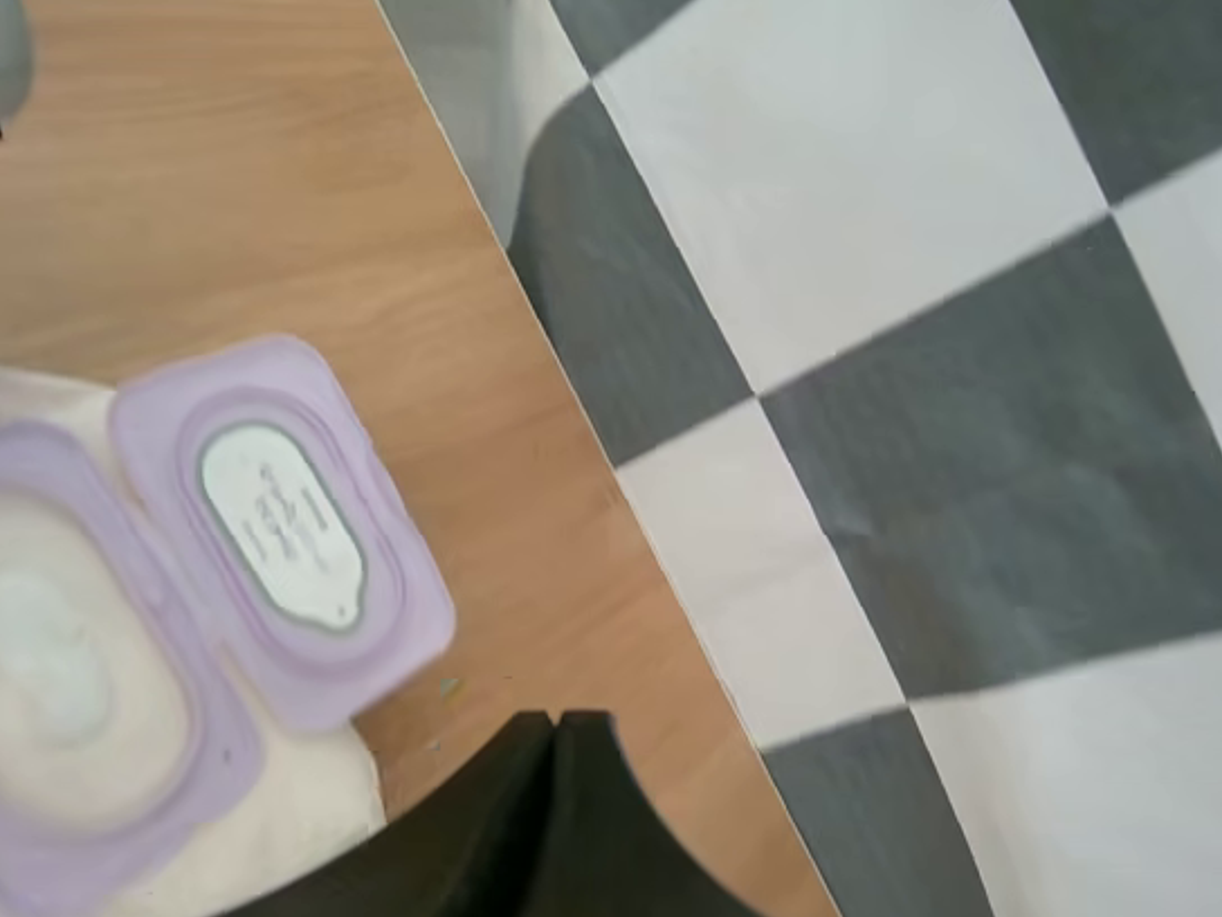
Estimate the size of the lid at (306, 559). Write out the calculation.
Actual size ~ 10.9 cm
Endpoints: (194, 361), (383, 696)
Size in pixels = sqrt((383 - 194)**2 + (696 - 361)**2) = 385 px
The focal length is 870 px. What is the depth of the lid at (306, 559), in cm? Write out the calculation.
Distance = focal length * actual size / size in pixels = 870 * 10.9 / 385 = 24.6 cm
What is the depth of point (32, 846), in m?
0.19
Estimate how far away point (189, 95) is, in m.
0.34
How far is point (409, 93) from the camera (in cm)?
40.7
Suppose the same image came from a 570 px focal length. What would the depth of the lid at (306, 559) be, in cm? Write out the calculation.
Distance = focal length * actual size / size in pixels = 570 * 10.9 / 385 = 16.1 cm
